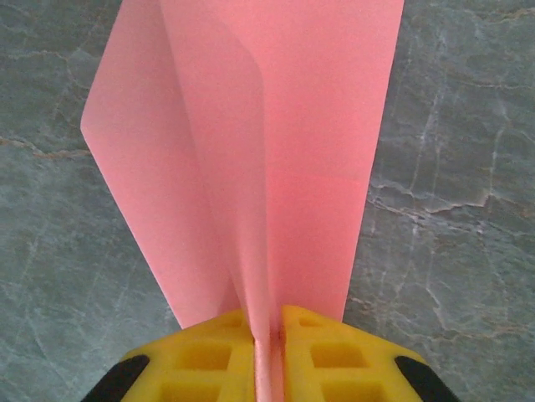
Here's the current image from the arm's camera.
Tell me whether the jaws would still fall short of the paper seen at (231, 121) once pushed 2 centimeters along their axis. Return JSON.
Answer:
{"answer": true}
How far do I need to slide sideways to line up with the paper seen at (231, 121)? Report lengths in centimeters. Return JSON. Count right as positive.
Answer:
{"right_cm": -1.3}
